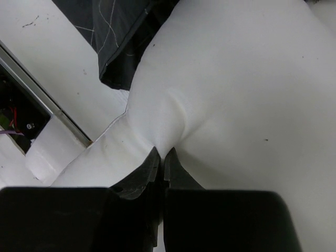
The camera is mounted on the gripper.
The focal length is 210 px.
the pillowcase near [120, 31] camera depth: 21.6 cm
the pillow near [236, 78] z distance from camera: 16.8 cm
depth reading for point [281, 167]: 18.7 cm
closer one (point [306, 184], point [106, 104]): point [306, 184]
depth of point [290, 55]: 16.9 cm
dist the pillow near [236, 78] to the pillowcase near [120, 31]: 13.2 cm
